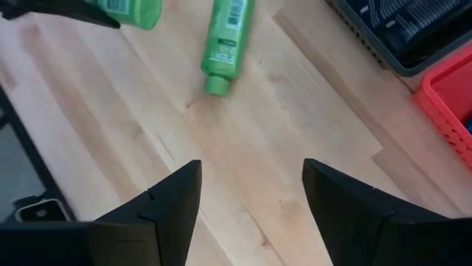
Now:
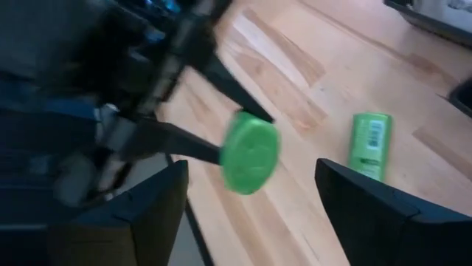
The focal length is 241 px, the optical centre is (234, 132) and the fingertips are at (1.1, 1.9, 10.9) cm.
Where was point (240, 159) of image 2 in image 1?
out of view
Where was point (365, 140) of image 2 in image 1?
[225, 17]
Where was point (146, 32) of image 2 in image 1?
out of view
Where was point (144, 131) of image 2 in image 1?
out of view
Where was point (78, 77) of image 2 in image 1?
out of view
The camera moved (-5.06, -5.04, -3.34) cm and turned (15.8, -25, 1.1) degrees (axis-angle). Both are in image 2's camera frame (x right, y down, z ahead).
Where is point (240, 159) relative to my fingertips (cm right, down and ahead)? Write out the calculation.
In image 1: out of view, so can't triangulate
Depth ≈ 11.5 cm
Right of the camera = (x − centre x) × depth / focal length = (240 − 234) × 11.5 / 241 = 0.3 cm
Down from the camera = (y − centre y) × depth / focal length = (159 − 132) × 11.5 / 241 = 1.3 cm
Offset = (right, down, depth) − fingertips = (0.3, 1.3, 11.5) − (1.1, 1.9, 10.9) = (-0.8, -0.6, 0.6) cm
Between the fingers? maybe
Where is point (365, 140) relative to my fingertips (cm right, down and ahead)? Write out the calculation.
In image 1: (225, 17)
Lens distortion: small
Corrected for the turn = (225, 17) rotated by (-15.8, 25, -1.1) degrees = (330, 85)
Parallax in y = 85 − 140 = -55 px
Pixels from centre = 85 − 132 = -47 px
Depth = (focal length × move down − pixels from centre × move ahead) / parallax = (241 × (-5.04) − (-47) × (-3.34)) / (-55) = (-1214.64 − 156.98) / (-55) = -1371.62 / (-55) = 24.9 cm
Right of the camera = (x − centre x) × depth / focal length = (365 − 234) × 24.9 / 241 = 13.5 cm
Down from the camera = (y − centre y) × depth / focal length = (140 − 132) × 24.9 / 241 = 0.8 cm
Offset = (right, down, depth) − fingertips = (13.5, 0.8, 24.9) − (1.1, 1.9, 10.9) = (12.4, -1.1, 14.0) cm
Between the fingers? no
